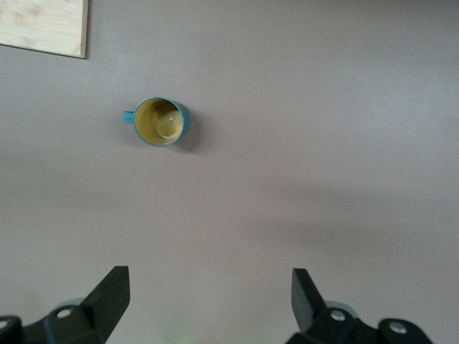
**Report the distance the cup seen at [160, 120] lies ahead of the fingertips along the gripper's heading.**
39.4 centimetres

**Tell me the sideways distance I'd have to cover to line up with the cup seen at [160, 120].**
Left 12.4 centimetres

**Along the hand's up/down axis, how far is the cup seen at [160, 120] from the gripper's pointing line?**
Up 11.9 centimetres

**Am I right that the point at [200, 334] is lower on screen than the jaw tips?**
Yes

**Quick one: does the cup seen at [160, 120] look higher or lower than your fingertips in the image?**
Higher

